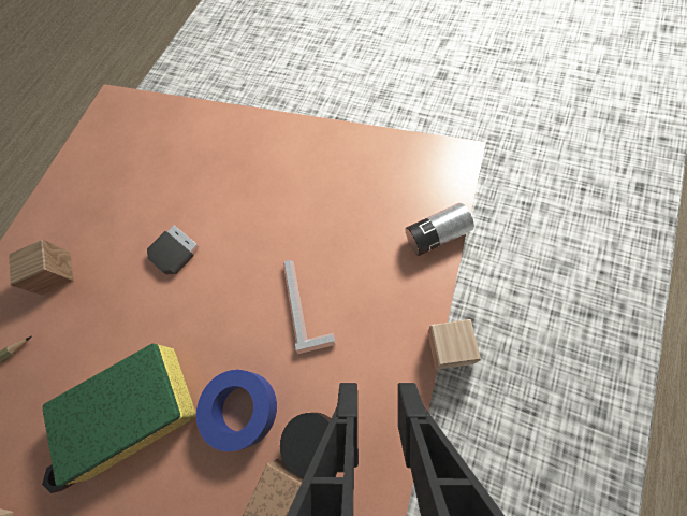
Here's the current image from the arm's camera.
Query: What distance is the cap at (302, 441) from the camera at? Measure in cm. No need to be exact.
Result: 26 centimeters.
Query: The cube at (453, 344) nearer to the lens than the hex key at (298, 316)?
Result: Yes.
Query: From the camera, how far is the sponge at (116, 414)? Measure in cm. No need to be exact.
Result: 27 centimeters.
Query: How far is the plug at (172, 251) from the sponge at (116, 414)? Measure in cm. No need to be exact.
Result: 14 centimeters.
Query: How far does pixel (450, 418) sit from the battery at (439, 228)? Measure in cm. No need to be exact.
Result: 14 centimeters.
Query: Given 73 centimeters, is the plug at (172, 251) nearer the camera than that?
Result: Yes.
